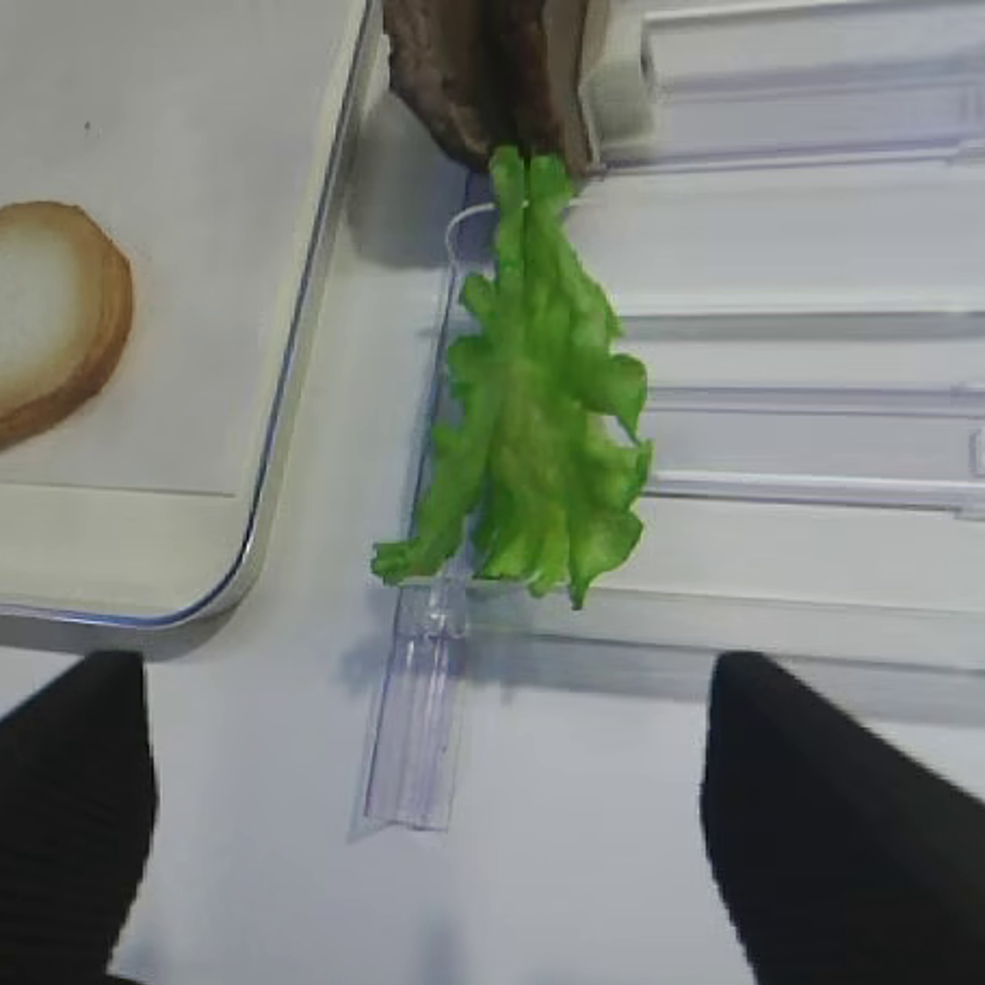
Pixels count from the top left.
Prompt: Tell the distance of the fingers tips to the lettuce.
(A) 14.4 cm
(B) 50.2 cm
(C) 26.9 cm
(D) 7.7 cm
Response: A

